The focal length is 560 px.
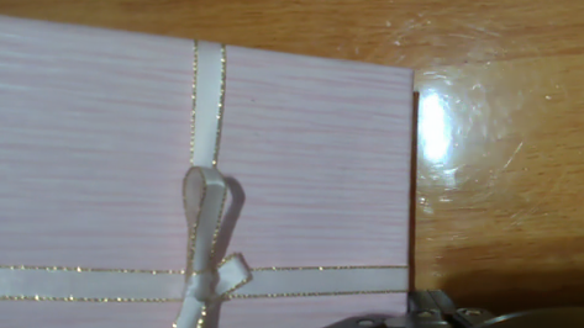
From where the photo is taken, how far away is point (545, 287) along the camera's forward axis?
21.5 centimetres

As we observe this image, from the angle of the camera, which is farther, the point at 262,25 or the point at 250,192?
the point at 262,25

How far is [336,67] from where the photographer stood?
0.551 ft

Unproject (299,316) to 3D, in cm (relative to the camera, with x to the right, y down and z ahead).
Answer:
(0.2, 4.5, 16.6)

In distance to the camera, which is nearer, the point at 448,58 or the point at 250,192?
the point at 250,192

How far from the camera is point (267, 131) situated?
0.164 meters

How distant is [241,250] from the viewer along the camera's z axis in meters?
0.162

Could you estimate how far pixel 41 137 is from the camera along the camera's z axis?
15.1 cm

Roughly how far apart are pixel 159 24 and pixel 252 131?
0.423ft

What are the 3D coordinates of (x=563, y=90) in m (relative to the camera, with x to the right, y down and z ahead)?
(0.109, -0.029, 0.218)

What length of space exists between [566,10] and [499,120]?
51 mm

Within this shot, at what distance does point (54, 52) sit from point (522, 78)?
0.171 metres

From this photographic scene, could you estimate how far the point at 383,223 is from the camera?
17.1cm

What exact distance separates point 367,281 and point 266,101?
63mm

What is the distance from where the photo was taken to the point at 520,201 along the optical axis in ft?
0.720

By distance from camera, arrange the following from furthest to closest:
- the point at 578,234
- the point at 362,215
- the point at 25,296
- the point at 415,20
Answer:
the point at 415,20
the point at 578,234
the point at 362,215
the point at 25,296

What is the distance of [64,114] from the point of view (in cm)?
15.2

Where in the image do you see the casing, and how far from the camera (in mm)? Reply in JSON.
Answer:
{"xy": [79, 137], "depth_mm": 153}
